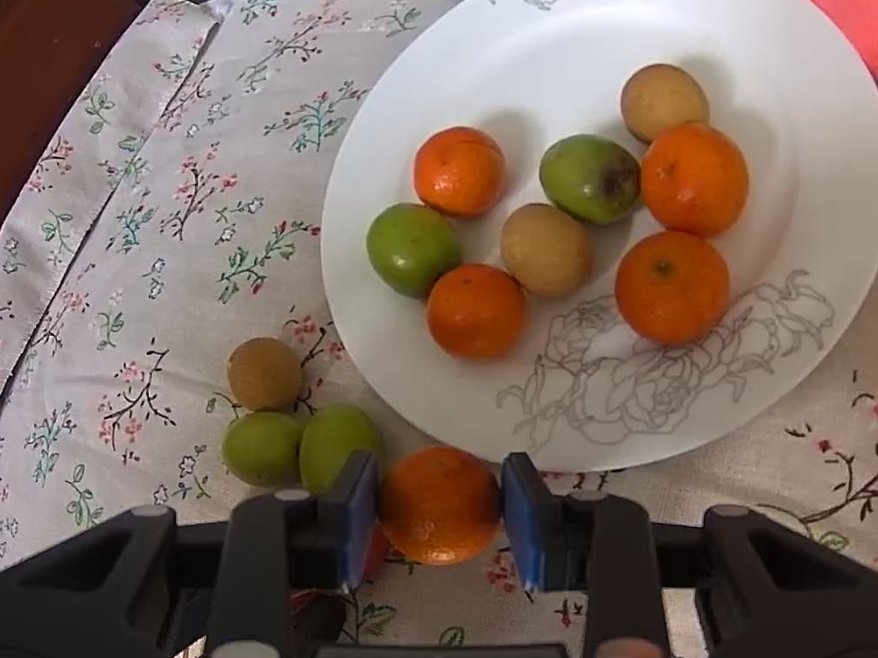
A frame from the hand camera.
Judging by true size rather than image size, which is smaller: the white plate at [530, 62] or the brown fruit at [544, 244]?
The brown fruit
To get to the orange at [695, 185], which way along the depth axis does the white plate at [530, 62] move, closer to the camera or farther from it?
Closer
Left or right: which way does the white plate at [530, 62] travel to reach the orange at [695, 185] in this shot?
Right
